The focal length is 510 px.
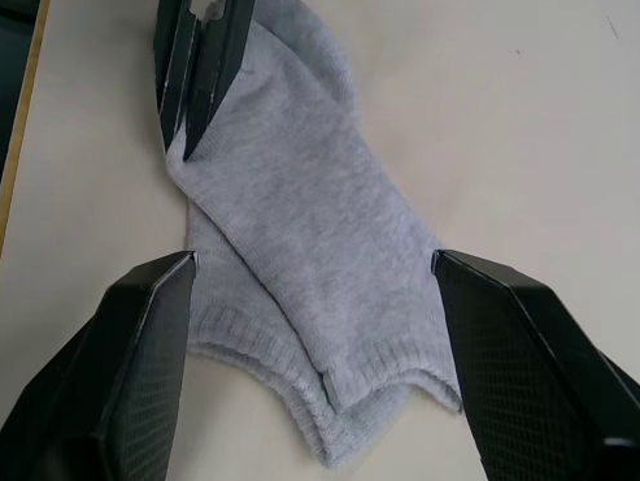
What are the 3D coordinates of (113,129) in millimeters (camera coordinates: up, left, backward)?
(43, 81, -192)

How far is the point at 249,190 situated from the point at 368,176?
5.0 cm

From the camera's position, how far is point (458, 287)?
0.09 metres

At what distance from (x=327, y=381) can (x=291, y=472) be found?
31mm

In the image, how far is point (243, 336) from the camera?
17.4 cm

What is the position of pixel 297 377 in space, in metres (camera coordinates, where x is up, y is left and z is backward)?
(-0.046, 0.008, -0.174)

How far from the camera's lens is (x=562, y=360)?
2.54 inches

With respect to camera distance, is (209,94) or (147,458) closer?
(147,458)

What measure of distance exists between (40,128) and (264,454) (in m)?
0.14

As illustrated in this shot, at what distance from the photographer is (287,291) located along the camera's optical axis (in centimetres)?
18.4

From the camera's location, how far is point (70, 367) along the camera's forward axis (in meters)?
0.06

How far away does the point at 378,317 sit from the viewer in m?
0.19

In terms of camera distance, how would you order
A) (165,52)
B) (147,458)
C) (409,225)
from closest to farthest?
1. (147,458)
2. (165,52)
3. (409,225)

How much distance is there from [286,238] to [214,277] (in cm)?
3.0

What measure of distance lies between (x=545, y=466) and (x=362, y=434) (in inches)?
4.76

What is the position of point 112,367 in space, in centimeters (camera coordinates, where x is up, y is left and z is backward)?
(-1.6, 2.6, -6.2)

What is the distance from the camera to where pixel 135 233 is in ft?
0.60

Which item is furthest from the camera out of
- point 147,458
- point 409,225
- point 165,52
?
point 409,225

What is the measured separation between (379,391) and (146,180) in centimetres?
11.7

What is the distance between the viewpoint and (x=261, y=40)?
22.0 centimetres

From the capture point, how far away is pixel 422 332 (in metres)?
0.20

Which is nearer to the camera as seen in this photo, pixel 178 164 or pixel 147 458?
pixel 147 458
